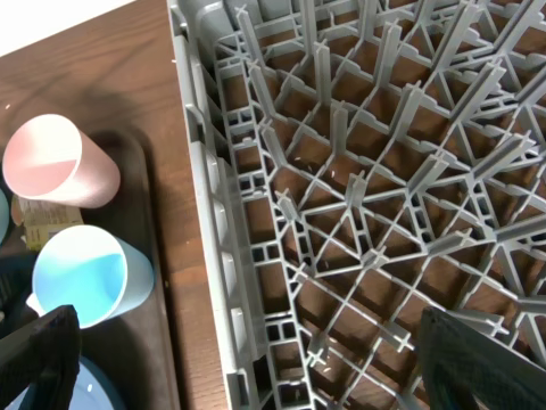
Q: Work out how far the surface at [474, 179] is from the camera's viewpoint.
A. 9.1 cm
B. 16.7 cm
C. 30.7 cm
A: C
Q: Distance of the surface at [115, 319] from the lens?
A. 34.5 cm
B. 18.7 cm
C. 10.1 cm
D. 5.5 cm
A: A
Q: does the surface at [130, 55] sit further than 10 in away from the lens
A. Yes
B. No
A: A
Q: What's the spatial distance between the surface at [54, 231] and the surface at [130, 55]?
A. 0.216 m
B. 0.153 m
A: A
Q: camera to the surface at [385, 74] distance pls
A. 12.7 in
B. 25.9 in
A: A
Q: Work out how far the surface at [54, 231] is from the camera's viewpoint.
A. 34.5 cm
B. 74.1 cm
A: A
